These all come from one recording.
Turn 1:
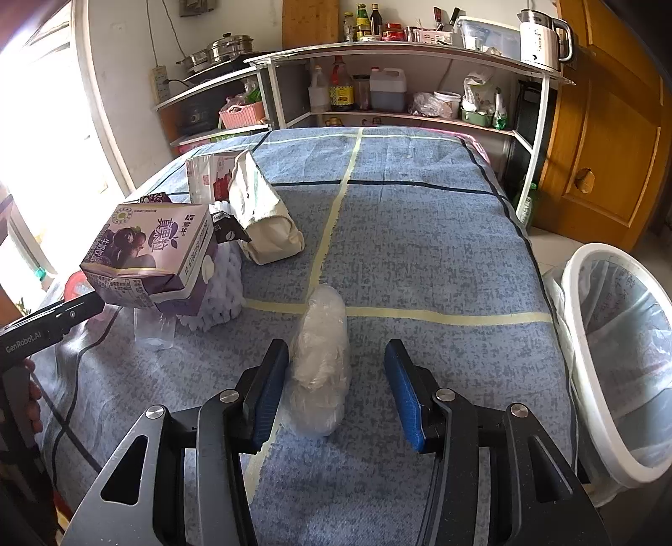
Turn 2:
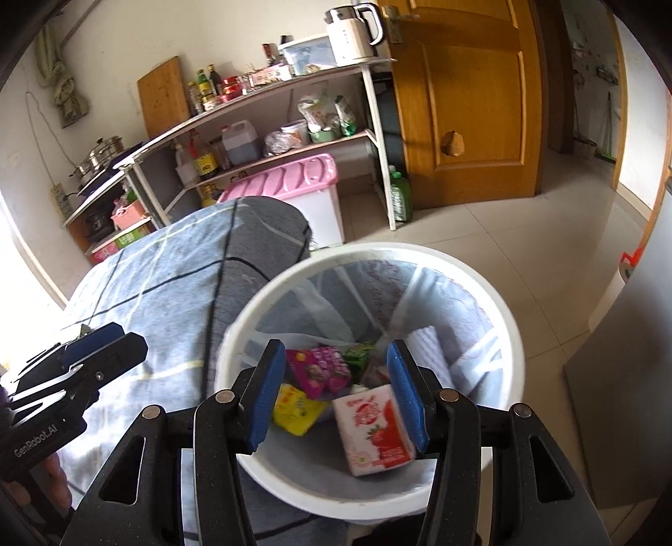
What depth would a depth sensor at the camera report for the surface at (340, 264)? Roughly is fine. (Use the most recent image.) approx. 27 cm
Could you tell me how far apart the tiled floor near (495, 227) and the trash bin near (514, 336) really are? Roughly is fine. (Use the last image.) approx. 108 cm
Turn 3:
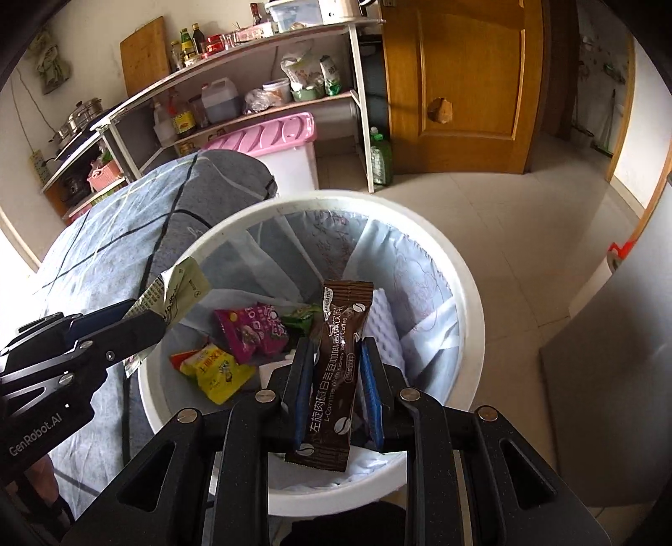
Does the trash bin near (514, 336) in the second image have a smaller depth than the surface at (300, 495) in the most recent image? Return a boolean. false
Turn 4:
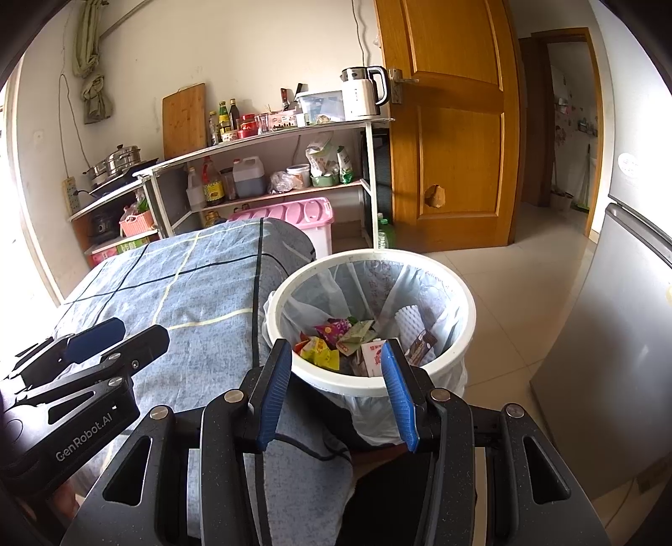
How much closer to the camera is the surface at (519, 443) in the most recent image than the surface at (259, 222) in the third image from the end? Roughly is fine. 38 cm
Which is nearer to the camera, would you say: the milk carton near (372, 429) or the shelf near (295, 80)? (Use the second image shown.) the milk carton
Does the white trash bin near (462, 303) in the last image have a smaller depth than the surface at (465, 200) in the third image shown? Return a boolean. true
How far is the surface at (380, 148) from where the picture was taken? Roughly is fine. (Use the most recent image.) approx. 118 cm
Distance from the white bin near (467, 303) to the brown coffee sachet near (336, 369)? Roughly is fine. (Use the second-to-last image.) approx. 9 cm
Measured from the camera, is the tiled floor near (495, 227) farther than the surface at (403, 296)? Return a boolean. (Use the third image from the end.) true
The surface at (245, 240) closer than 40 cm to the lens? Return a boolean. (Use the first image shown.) true
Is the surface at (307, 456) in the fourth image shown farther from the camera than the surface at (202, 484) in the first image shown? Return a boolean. true
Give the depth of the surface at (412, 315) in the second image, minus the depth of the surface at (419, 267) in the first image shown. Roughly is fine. 12 cm
